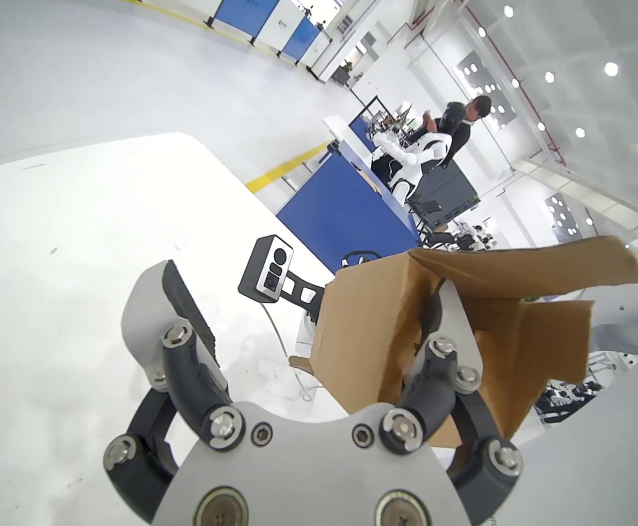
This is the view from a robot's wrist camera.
- Pixel (345, 72) farther than pixel (237, 22) by?
- roughly 7.7 ft
- Judging by depth only, is pixel (241, 131) nearer to the viewer than pixel (252, 316)? Return a boolean.
- false
- i need the depth for pixel (407, 163)
- roughly 7.0 ft
- Depth-wise, which is further back, pixel (531, 120) or pixel (409, 413)?
- pixel (531, 120)
- If I drew a straight line from pixel (345, 72) to pixel (409, 413), how long would it be?
- roughly 25.2 ft
